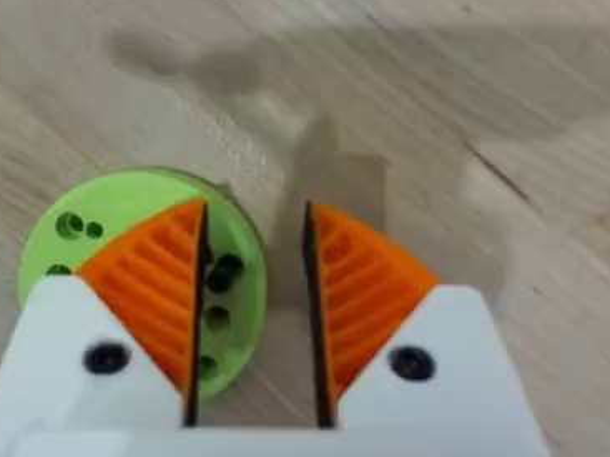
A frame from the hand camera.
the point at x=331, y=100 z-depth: 21.6 centimeters
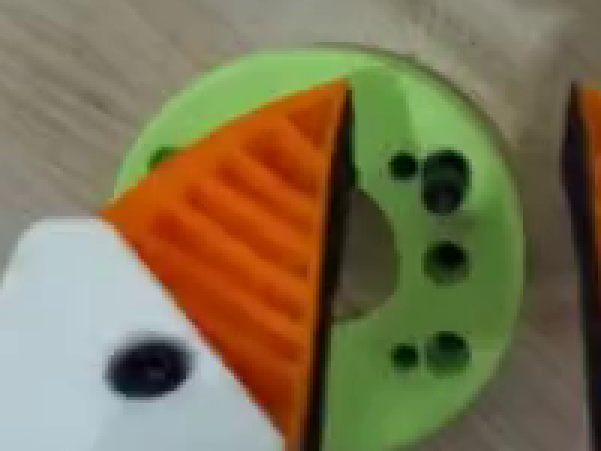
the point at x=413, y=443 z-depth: 25.5 centimeters
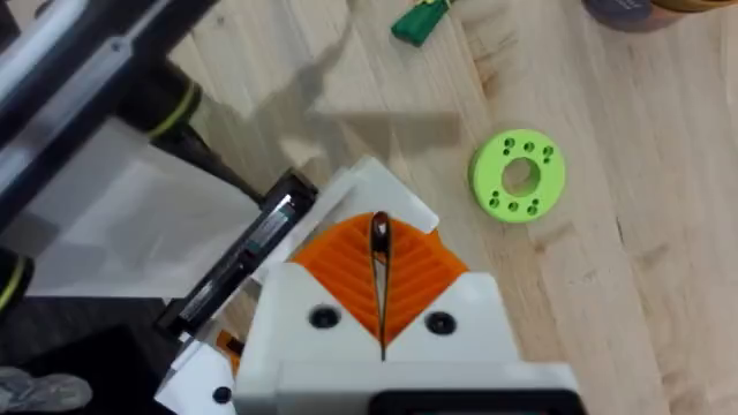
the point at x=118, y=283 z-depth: 15.6 centimeters
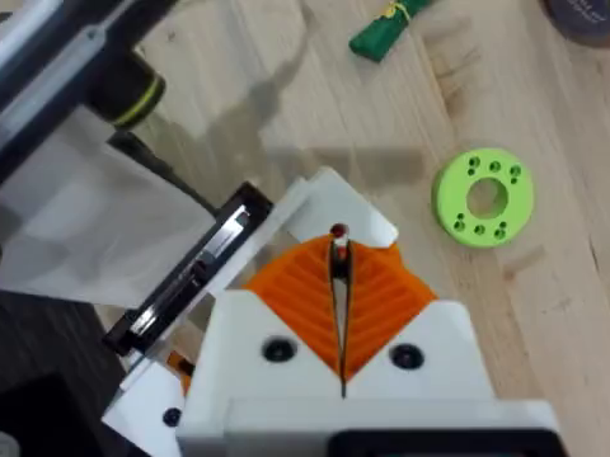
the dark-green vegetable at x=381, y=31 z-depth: 37.6 centimeters
